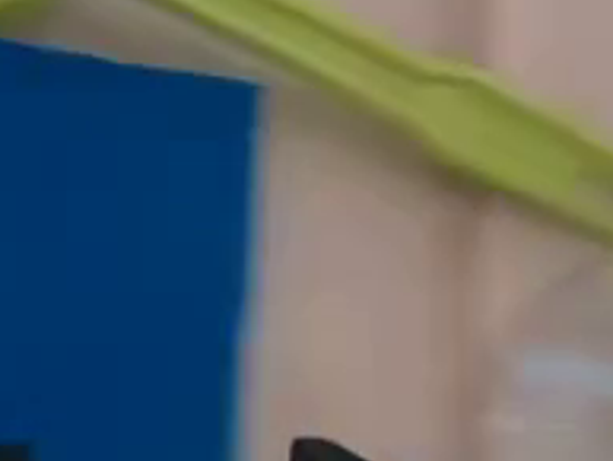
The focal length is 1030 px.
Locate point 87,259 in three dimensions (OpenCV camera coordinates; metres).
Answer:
(-0.040, 0.005, 0.182)

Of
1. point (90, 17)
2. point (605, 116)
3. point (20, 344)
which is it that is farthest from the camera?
point (605, 116)

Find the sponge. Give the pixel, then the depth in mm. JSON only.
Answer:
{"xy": [84, 322], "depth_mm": 181}

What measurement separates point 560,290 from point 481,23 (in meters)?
0.063

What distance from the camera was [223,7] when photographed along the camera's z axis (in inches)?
7.57

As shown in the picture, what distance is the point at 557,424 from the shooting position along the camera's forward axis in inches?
9.71

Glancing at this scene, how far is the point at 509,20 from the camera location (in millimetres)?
253

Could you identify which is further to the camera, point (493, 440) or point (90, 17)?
point (493, 440)

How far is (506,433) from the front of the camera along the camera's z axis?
0.240 meters

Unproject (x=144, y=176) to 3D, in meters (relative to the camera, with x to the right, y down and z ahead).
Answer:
(-0.030, -0.010, 0.189)

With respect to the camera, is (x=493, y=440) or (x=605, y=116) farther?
(x=605, y=116)

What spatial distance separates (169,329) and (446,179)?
0.262ft

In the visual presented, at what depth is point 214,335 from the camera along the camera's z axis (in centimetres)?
19.3

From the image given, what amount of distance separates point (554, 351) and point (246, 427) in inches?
3.07

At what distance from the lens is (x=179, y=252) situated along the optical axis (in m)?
0.191

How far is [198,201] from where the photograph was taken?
0.637 ft

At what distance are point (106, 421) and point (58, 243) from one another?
3.3 centimetres

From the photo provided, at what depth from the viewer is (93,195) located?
18.4 cm
